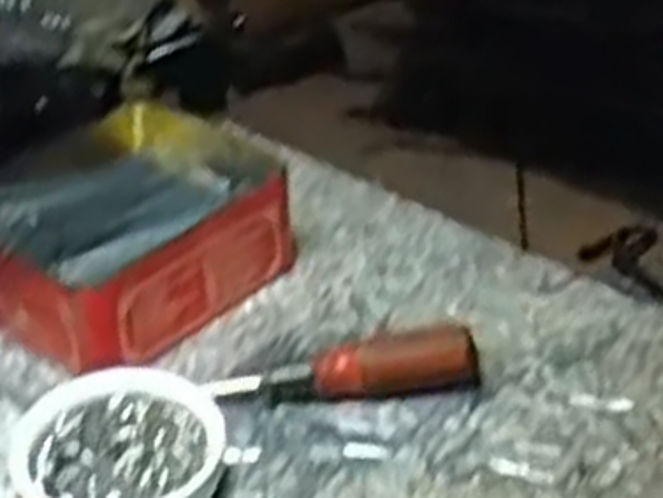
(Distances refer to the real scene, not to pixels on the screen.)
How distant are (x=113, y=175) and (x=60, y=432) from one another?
0.568 feet

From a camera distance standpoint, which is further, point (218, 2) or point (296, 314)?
point (218, 2)

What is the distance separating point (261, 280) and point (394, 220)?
79 millimetres

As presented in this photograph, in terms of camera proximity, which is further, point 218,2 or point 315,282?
point 218,2

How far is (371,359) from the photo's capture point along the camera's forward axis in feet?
1.736

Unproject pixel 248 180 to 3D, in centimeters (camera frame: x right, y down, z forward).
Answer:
(-3.7, -3.1, 63.2)

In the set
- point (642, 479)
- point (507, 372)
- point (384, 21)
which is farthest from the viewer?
point (384, 21)

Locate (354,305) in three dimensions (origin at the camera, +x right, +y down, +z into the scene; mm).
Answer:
(10, 24, 593)

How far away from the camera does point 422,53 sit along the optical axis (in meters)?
0.745

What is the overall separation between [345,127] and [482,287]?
0.645 ft

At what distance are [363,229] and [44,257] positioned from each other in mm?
160

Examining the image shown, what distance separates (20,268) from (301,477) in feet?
0.458

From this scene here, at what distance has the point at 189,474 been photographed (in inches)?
19.05

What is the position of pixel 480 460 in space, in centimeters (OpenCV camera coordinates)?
(5.4, 7.7, 51.1)

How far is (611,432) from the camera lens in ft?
1.708

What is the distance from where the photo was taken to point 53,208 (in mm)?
591

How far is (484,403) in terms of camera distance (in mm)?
535

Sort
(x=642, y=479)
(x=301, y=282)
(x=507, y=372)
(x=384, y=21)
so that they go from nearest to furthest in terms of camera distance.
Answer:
1. (x=642, y=479)
2. (x=507, y=372)
3. (x=301, y=282)
4. (x=384, y=21)

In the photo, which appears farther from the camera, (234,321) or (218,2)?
(218,2)

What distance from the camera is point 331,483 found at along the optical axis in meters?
0.499

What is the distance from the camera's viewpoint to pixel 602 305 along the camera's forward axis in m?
0.588

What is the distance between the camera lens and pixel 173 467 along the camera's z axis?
0.486 meters

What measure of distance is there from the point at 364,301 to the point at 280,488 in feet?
0.394
